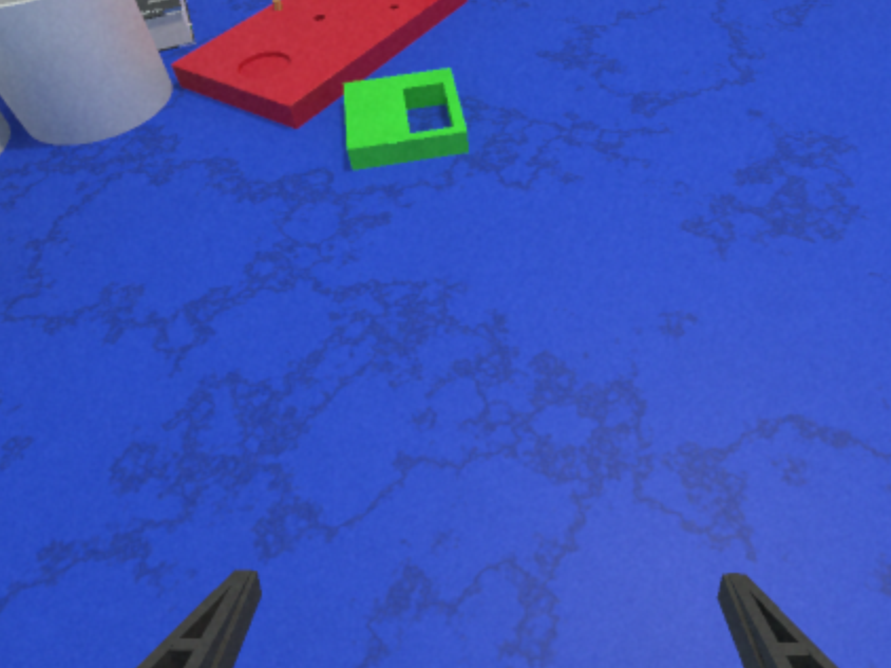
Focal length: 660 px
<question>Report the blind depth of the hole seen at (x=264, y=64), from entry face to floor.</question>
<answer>Approx. 3 mm</answer>
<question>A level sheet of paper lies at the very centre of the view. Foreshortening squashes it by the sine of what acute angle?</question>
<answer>Approx. 50°</answer>
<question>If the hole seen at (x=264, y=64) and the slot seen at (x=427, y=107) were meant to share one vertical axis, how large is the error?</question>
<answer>Approx. 119 mm</answer>
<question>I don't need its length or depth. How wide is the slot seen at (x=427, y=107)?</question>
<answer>Approx. 24 mm</answer>
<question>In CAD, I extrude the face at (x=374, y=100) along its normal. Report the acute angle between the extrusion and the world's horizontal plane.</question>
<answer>Approx. 90°</answer>
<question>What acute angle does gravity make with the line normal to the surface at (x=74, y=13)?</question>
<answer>Approx. 90°</answer>
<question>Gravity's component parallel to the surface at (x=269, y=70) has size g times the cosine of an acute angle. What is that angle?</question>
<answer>Approx. 84°</answer>
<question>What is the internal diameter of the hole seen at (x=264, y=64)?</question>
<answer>Approx. 33 mm</answer>
